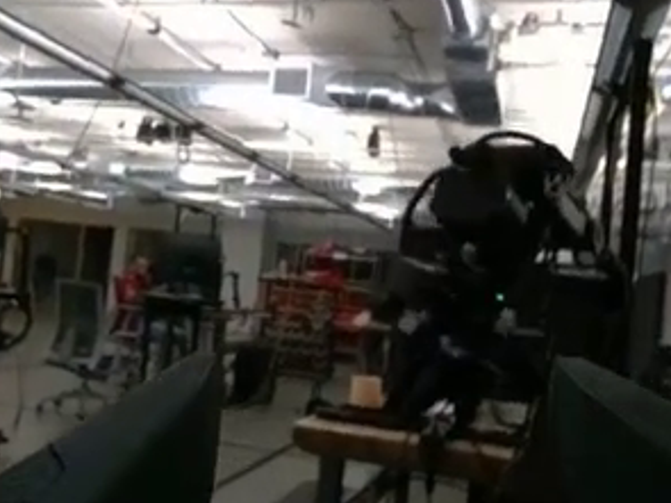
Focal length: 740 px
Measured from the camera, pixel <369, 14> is 4.26m away.
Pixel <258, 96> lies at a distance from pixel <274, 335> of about 1.74m.
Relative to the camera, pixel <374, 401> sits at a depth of 2.18m.
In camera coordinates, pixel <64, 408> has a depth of 5.08m.
